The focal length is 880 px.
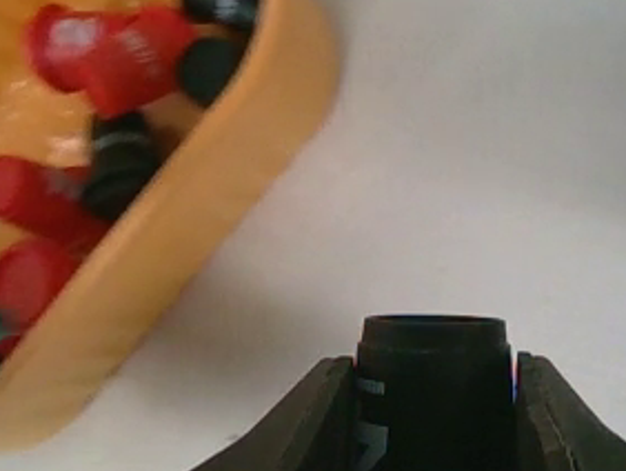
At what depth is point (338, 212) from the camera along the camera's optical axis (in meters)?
0.325

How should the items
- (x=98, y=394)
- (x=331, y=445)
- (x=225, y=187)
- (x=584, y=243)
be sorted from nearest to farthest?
(x=331, y=445), (x=584, y=243), (x=225, y=187), (x=98, y=394)

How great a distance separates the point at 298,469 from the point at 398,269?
21.1cm

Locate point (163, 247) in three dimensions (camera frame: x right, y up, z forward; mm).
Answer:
(-51, -5, 311)

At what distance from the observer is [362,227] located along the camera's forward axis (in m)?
0.319

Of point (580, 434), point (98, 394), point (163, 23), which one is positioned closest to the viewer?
point (580, 434)

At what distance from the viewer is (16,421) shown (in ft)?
1.065

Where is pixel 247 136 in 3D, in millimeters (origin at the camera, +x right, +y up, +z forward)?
(-21, 32, 297)

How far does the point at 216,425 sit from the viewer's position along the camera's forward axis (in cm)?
33.3

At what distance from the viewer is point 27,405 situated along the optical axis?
0.322 m

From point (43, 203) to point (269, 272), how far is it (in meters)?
0.090

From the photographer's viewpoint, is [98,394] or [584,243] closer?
[584,243]

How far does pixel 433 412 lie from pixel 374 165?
20.2 centimetres

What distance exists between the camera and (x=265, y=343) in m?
0.329

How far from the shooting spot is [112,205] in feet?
1.114

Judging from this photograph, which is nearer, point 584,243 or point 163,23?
point 584,243

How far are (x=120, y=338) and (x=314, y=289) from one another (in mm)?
77

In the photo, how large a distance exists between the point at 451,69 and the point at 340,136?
0.048 m

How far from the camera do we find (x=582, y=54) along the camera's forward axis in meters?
0.290

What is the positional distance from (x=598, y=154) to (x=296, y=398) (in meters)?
0.191

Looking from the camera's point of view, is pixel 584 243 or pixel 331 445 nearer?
pixel 331 445

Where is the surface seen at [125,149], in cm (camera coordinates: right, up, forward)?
(-6.9, 3.1, 34.0)

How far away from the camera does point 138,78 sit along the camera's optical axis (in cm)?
33.7
